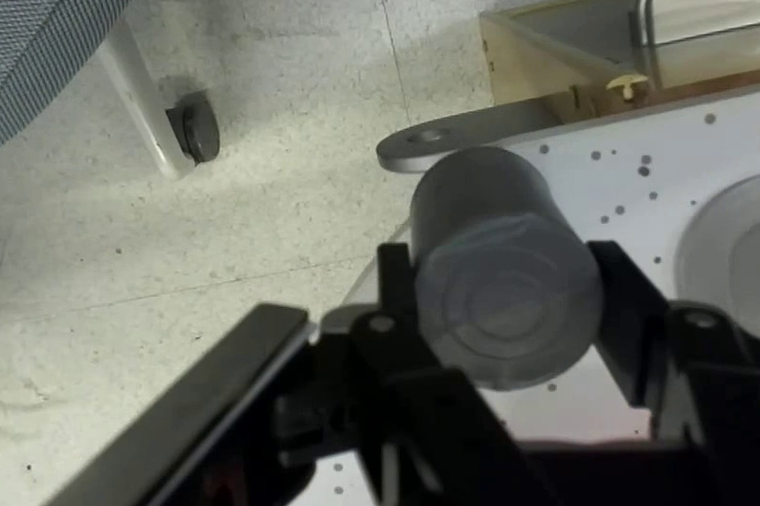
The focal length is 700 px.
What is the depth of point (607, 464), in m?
0.090
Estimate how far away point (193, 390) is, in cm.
10.0
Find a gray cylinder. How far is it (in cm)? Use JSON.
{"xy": [509, 278], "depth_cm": 14.5}
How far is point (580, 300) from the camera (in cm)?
14.6
